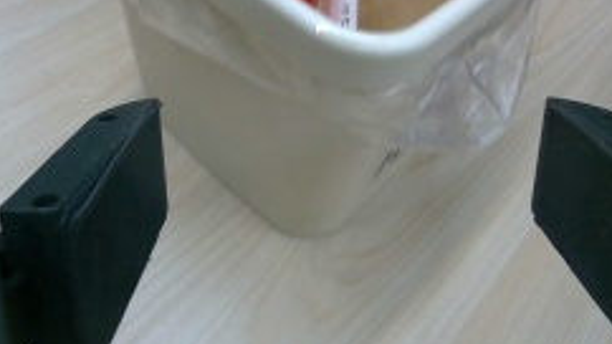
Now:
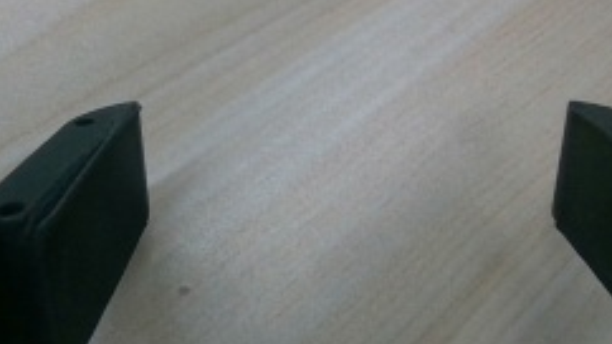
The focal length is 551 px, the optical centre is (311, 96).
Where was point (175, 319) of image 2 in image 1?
out of view
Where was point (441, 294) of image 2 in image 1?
out of view
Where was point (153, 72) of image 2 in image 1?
out of view
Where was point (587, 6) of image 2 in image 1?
out of view
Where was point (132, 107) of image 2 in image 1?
on the gripper
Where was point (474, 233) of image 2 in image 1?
out of view
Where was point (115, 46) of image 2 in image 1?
out of view
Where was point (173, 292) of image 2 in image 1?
out of view
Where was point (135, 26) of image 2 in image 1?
out of view
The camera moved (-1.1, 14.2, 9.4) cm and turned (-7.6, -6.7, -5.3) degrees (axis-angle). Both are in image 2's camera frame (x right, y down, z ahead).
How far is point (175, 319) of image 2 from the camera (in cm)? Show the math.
Same point in image 1: out of view, so can't triangulate
Depth ≈ 10.0 cm
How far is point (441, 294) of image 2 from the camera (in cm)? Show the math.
Same point in image 1: out of view, so can't triangulate
Depth ≈ 10.7 cm
